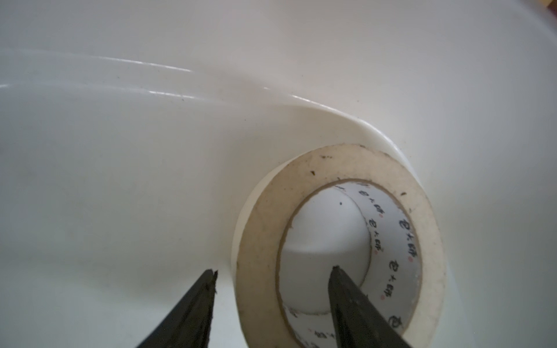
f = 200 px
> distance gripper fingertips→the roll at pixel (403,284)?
approx 0.07 m
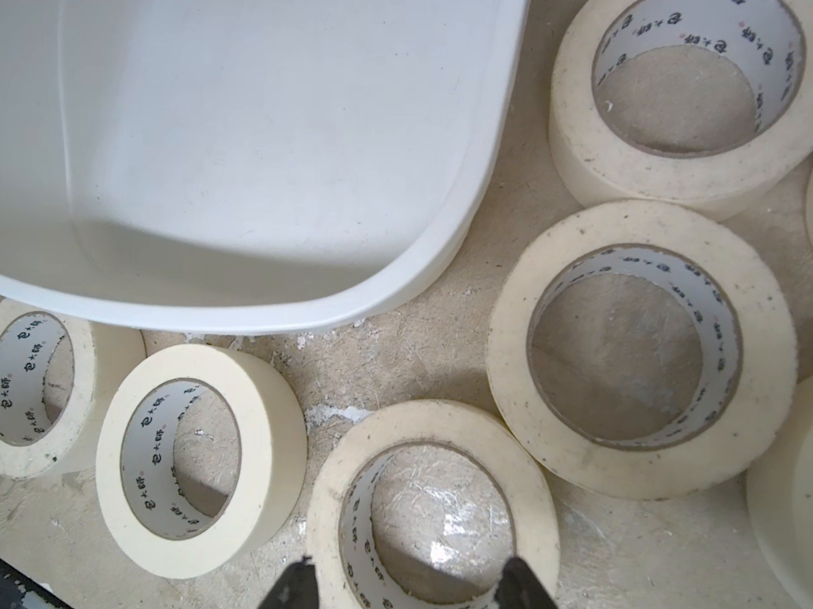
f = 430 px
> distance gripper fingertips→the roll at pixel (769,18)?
approx 0.26 m
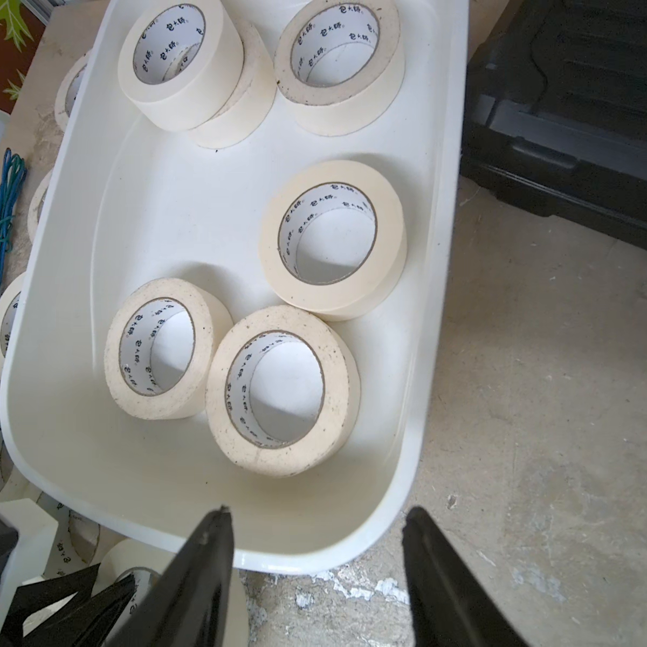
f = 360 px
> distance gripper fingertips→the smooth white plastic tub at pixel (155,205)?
approx 0.38 m
